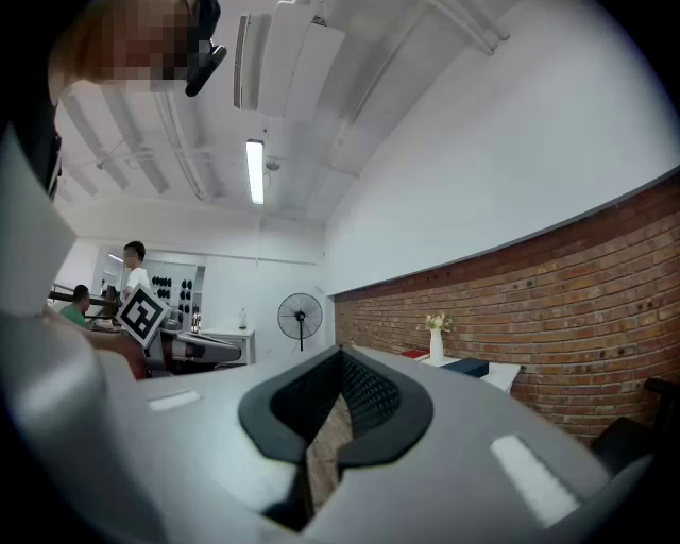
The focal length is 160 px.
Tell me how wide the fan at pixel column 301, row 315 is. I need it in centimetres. 77.0 centimetres or so.
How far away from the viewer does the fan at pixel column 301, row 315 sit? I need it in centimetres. Close to 266.7 centimetres.
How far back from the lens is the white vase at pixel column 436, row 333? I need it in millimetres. It's roughly 987 millimetres from the lens.
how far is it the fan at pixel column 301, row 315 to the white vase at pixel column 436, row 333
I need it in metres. They're about 2.208 metres apart.
